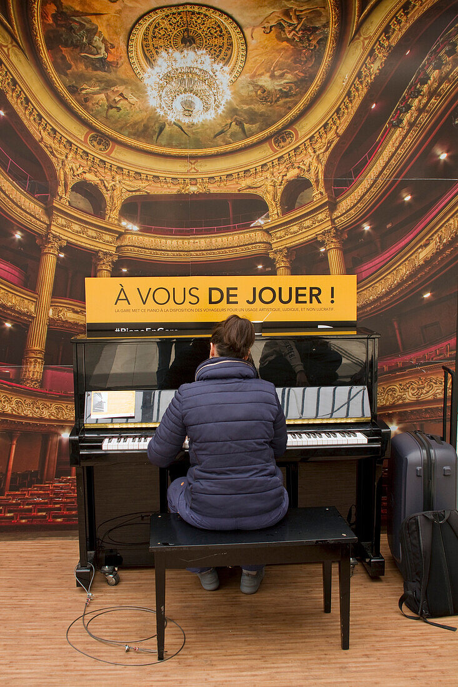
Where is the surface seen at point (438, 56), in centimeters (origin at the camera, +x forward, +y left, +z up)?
(320, -144, 196)

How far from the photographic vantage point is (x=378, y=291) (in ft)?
10.7

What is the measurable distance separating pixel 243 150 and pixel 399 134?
1.08m

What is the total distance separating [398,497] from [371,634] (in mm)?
722

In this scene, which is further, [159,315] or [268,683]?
[159,315]

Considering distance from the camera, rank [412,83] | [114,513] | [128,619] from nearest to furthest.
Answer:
[128,619]
[114,513]
[412,83]

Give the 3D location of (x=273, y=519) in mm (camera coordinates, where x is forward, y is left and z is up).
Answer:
(2006, -193, -757)

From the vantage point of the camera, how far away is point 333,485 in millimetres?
2818

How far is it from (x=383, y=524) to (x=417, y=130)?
2761mm

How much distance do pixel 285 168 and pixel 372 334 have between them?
1.43 meters

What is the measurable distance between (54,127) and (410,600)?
11.7 feet

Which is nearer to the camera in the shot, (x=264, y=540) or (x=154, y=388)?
(x=264, y=540)

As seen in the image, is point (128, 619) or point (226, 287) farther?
point (226, 287)

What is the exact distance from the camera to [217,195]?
3.27m

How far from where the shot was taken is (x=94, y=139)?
323 centimetres

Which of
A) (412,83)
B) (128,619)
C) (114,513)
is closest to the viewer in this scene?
(128,619)

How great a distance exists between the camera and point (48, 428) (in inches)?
127

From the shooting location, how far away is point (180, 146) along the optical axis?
3.27m

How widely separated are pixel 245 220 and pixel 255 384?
1.67 metres

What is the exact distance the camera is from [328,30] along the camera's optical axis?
10.4 ft

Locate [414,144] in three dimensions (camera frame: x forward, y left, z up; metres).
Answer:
(3.21, -1.28, 1.37)

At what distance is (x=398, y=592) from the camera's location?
2.49 m

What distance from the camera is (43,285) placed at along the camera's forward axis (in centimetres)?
317
